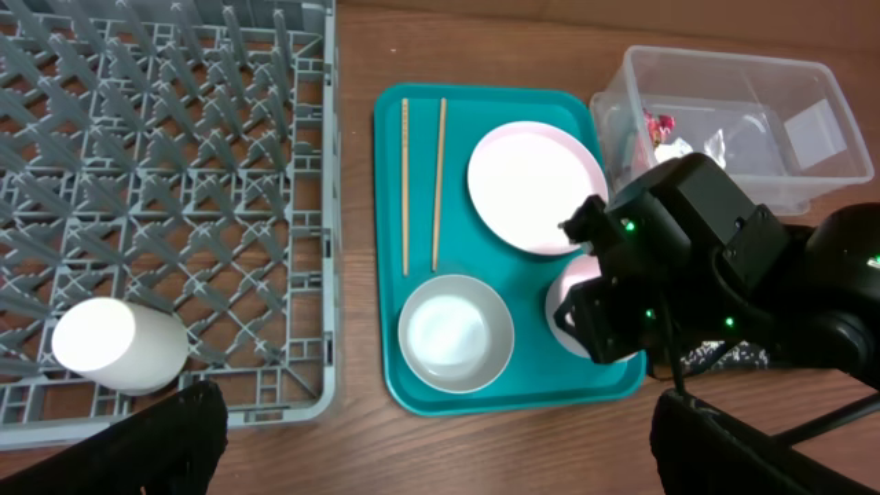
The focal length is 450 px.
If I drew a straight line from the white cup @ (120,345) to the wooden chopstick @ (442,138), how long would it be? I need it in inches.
16.1 in
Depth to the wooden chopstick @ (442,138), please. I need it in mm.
579 mm
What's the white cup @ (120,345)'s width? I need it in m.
0.066 m
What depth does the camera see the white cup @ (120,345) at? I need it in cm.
33.2 cm
